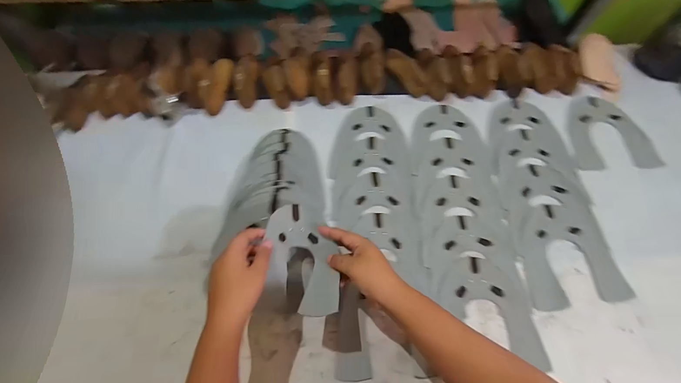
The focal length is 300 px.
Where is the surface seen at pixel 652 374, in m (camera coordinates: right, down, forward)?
(0.439, 0.257, 0.426)

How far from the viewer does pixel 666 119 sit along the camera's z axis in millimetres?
613

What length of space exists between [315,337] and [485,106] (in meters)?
0.54

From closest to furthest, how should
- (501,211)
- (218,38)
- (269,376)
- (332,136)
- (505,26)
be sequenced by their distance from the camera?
1. (269,376)
2. (501,211)
3. (332,136)
4. (218,38)
5. (505,26)

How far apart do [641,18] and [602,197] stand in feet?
3.40

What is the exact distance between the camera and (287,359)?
0.44 m

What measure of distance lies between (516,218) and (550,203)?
0.216ft

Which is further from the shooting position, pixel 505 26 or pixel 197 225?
pixel 505 26

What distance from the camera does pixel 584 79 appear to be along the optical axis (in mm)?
622

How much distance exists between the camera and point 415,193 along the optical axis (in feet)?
1.77

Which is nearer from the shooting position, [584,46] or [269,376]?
[269,376]

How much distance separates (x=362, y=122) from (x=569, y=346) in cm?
49.1

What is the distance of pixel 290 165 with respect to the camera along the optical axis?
534mm

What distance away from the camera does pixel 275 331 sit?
44.7 cm

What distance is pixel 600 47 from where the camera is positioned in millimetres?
626

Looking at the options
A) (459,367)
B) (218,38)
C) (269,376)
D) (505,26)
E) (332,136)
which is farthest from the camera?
(505,26)

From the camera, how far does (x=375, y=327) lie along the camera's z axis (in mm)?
451

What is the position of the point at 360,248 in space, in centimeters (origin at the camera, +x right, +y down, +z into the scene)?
(2.6, 7.4, 39.7)

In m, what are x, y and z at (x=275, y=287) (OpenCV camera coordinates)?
(-0.084, 0.125, 0.394)

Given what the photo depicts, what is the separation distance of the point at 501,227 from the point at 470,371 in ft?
0.91

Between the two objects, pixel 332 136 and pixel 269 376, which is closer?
pixel 269 376

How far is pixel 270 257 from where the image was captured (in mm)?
389

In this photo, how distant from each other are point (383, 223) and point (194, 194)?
39.6 centimetres
